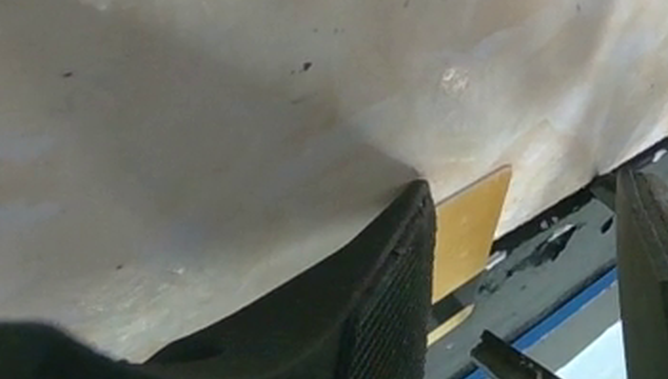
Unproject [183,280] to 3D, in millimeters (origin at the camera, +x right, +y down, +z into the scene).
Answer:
(-19, 12, 123)

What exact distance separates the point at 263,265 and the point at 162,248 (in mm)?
23

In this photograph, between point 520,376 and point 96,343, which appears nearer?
point 96,343

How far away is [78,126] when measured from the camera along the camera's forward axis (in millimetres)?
90

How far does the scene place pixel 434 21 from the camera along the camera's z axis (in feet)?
0.380

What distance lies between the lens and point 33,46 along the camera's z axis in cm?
8.0

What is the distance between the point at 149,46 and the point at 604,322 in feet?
0.829

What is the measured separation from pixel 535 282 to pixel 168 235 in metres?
0.146

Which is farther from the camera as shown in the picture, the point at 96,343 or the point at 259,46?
the point at 96,343

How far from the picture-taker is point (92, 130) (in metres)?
0.092

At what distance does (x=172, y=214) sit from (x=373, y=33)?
34 millimetres

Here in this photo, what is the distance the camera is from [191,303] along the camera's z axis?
12.9cm

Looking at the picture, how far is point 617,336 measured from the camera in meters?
0.319

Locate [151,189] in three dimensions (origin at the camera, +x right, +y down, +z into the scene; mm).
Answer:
(-20, 0, 105)

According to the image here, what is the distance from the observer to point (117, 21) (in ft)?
0.275

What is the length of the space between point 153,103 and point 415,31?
0.124 ft

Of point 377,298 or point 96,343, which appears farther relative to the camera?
point 96,343

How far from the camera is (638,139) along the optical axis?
216 millimetres

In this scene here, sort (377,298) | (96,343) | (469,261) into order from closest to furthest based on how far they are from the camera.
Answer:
(377,298) → (96,343) → (469,261)

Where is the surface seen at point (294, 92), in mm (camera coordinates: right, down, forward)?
(-5, -12, 108)

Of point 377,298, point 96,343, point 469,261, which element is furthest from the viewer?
point 469,261

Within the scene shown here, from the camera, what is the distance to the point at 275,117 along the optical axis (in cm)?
10.9

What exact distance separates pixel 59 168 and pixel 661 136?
182 millimetres
